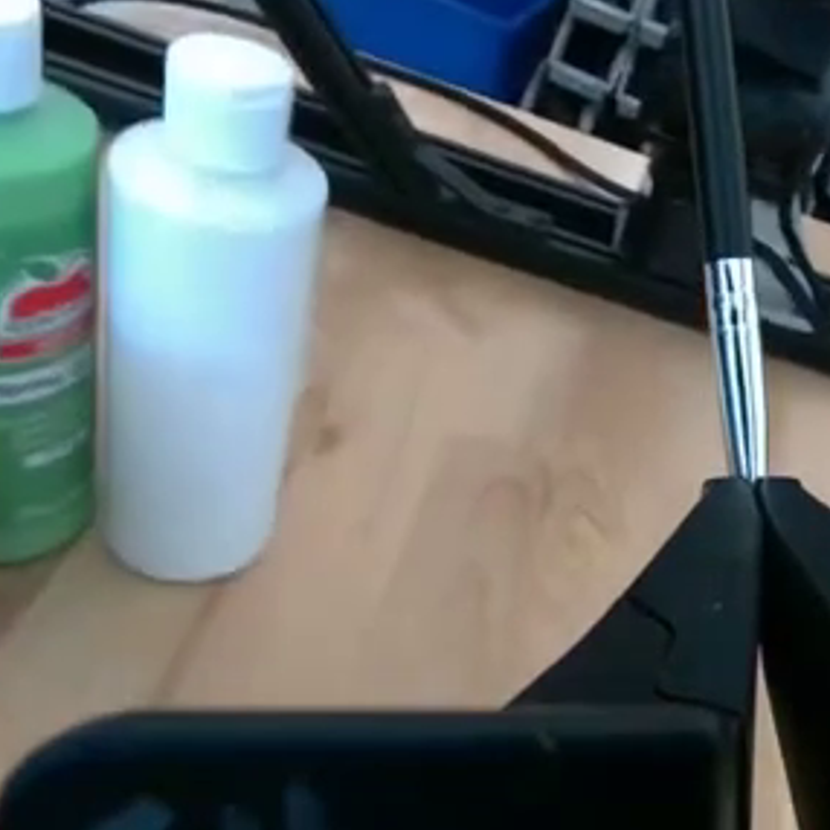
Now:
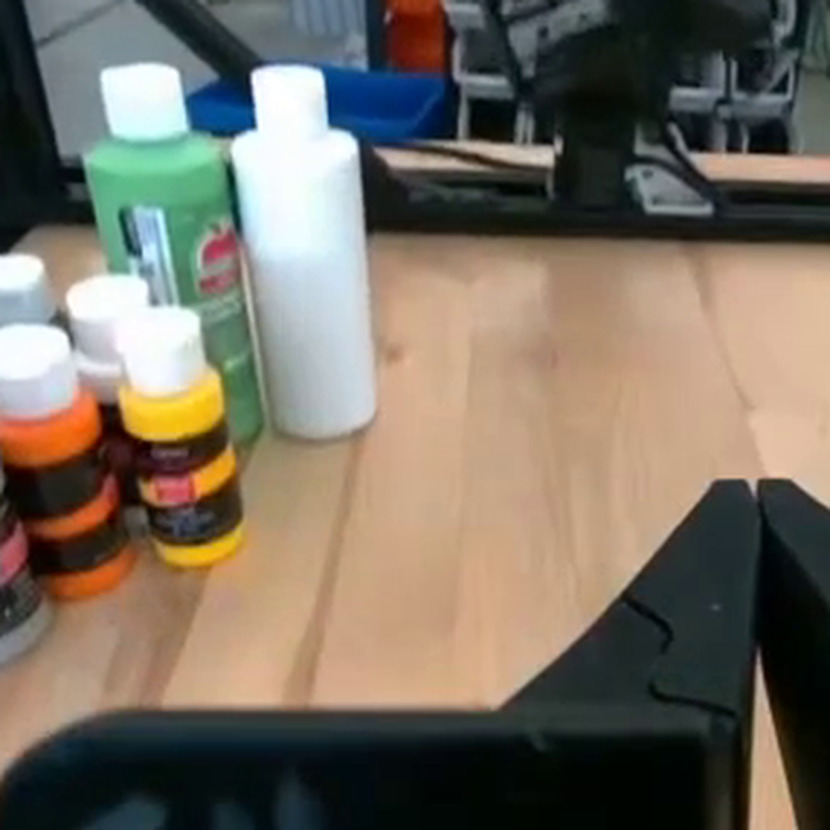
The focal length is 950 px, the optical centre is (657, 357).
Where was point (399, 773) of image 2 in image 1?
on the gripper
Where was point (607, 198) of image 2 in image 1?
[686, 274]
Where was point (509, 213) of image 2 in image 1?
[556, 252]
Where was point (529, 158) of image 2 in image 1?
[609, 170]
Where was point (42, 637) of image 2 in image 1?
out of view
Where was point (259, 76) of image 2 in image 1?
[186, 50]
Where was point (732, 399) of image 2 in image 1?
hidden
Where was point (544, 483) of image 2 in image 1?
hidden
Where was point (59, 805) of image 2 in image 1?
on the gripper
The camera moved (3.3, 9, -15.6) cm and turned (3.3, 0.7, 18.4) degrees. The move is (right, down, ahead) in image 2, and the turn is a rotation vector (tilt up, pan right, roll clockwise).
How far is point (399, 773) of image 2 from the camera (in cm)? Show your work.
In image 1: it moves with the camera, so can't triangulate
Depth by eye ~ 3.6 cm
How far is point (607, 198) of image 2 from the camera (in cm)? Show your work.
In image 1: (686, 274)
Lens distortion: small
Without the rotation = (686, 274) rotated by (-3.3, -0.7, -18.4) degrees = (656, 325)
Disparity in y = 325 - 198 = 127 px
Pixels from centre = 325 - 357 = -32 px
Depth = (focal length * move down - pixels from centre * move ahead) / disparity = (950 * 9 - (-32) * (-15.6)) / 127 = (8550 - 499.2) / 127 = 8050.8 / 127 = 63.4 cm
